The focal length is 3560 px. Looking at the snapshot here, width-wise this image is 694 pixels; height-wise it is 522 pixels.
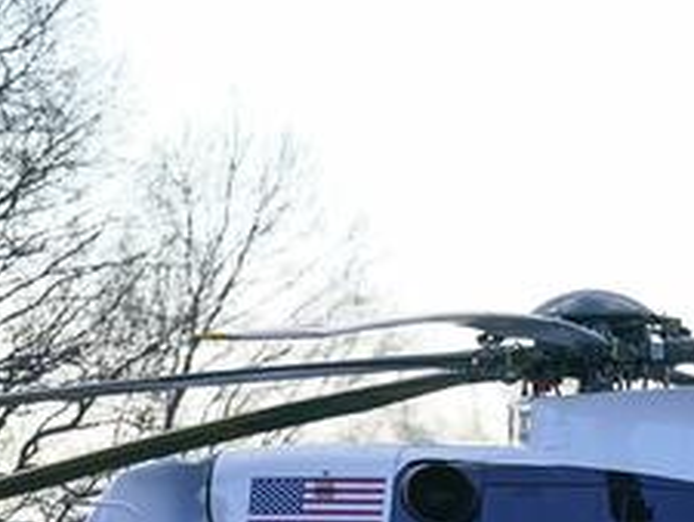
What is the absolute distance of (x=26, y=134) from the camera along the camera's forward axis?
50.2 m

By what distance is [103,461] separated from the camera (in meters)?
16.3

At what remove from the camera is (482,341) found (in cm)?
1658

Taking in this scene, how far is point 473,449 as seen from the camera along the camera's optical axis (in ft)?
54.2

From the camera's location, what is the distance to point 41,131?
50.3 meters

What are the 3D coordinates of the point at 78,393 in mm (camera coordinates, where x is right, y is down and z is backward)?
(-1140, 563, -15085)

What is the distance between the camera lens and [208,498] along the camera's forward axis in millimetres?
16928

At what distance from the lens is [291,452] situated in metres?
16.6

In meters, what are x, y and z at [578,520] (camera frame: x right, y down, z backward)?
(1.05, 1.18, -16.27)

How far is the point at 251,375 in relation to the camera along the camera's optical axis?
1521cm

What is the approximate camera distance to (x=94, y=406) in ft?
163

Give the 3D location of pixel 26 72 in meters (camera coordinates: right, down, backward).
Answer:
(-4.54, -2.66, -50.30)
